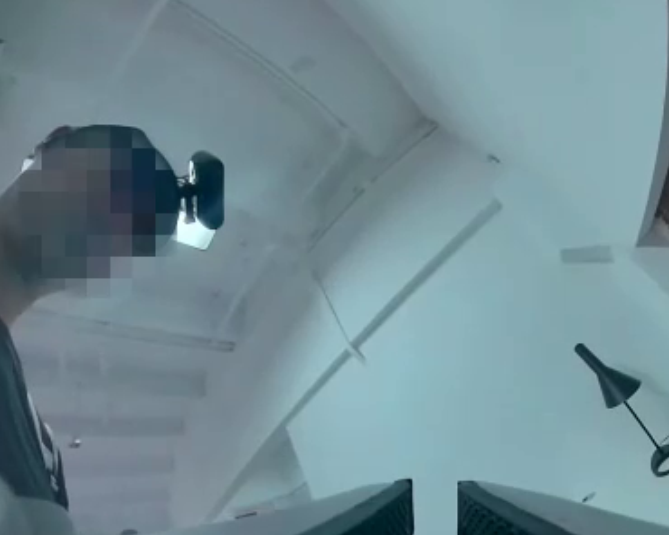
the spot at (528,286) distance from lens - 0.98 m.
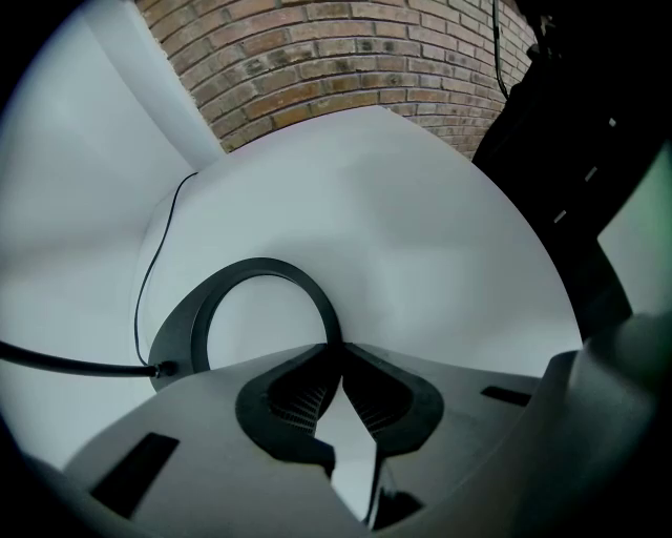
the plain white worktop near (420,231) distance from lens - 0.12 m.
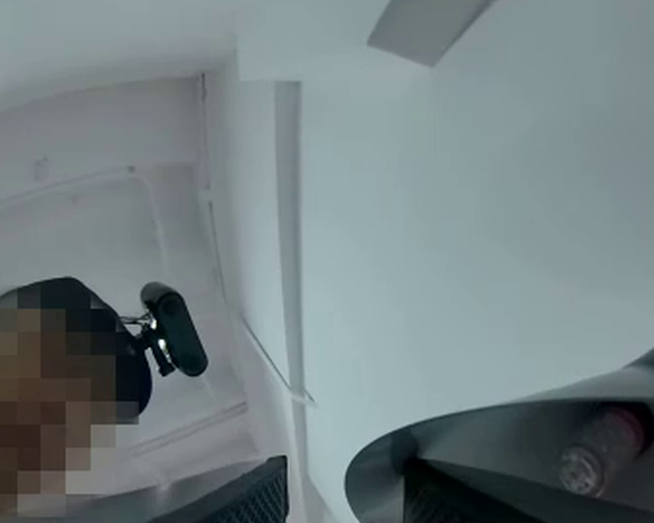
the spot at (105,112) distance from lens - 1.18 m.
